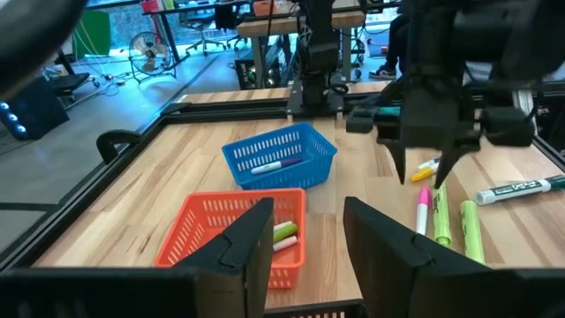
the orange tray at <210, 208> left-right relation to gripper = left
the pink marker at <425, 193> left-right relation to gripper = right
fingertips to the pink marker at <425, 193> along approach axis (centimeters) = 24.9
the orange tray at <210, 208> depth along approach from fingertips (centimeters) = 23.7
